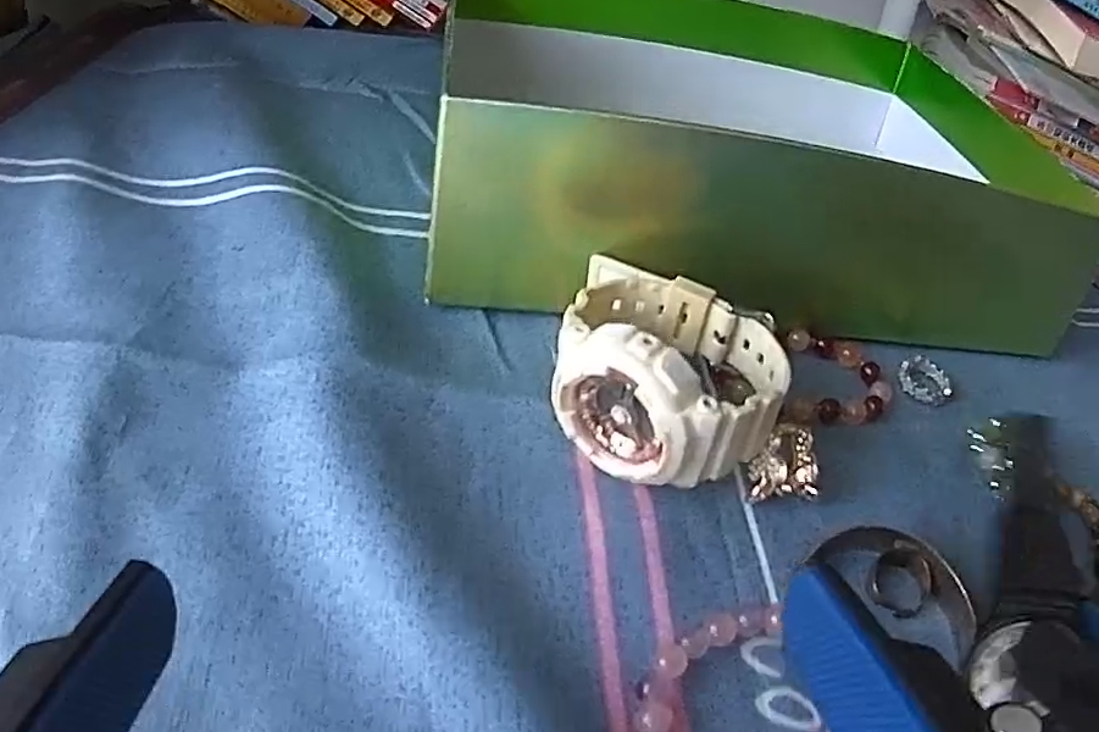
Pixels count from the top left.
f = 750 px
How broad is the white wristwatch in m? Answer: 0.060 m
Depth reading at the green box in m? Answer: 0.206 m
